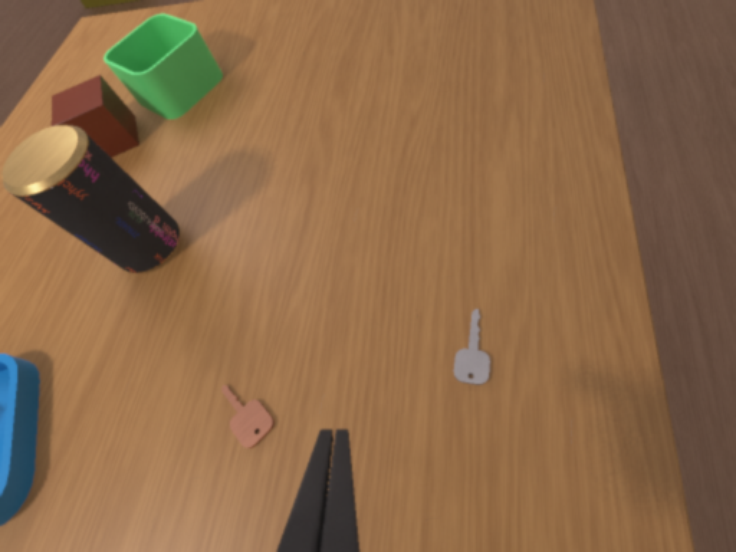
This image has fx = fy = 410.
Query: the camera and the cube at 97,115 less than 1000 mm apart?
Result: Yes.
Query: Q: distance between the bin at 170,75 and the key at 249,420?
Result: 384 mm.
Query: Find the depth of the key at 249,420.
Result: 296 mm.
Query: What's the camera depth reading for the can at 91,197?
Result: 303 mm.
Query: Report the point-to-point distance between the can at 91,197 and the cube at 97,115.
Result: 189 mm.
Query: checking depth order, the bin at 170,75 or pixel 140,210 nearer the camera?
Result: Pixel 140,210.
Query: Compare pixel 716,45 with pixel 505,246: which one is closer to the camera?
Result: Pixel 505,246.
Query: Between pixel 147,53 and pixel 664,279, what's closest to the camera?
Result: Pixel 147,53.
